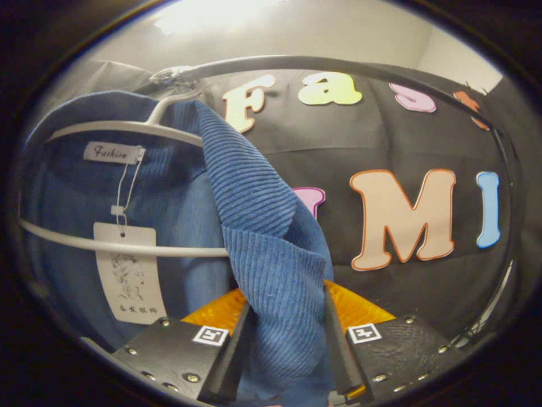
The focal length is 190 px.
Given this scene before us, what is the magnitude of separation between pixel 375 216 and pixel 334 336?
429mm

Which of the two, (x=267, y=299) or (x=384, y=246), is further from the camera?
(x=384, y=246)

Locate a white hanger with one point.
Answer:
[118, 128]

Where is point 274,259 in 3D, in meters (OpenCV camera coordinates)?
(0.001, 0.036, 0.098)

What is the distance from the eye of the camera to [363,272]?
1.341ft

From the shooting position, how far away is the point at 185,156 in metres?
0.13

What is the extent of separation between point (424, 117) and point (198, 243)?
0.75m

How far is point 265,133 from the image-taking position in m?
0.58

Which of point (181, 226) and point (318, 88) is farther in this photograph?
point (318, 88)

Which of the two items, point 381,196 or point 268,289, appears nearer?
point 268,289

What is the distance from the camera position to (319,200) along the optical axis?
18.57 inches

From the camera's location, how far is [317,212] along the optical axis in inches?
18.77

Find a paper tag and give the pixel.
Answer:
(123,271)

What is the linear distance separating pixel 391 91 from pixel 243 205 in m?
0.77

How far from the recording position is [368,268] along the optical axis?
1.328 feet

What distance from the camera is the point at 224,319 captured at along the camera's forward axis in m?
0.08

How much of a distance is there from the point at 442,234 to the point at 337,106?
583 mm

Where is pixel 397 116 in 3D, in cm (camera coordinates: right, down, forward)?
(41.7, -34.5, 43.3)

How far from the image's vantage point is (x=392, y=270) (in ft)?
1.24
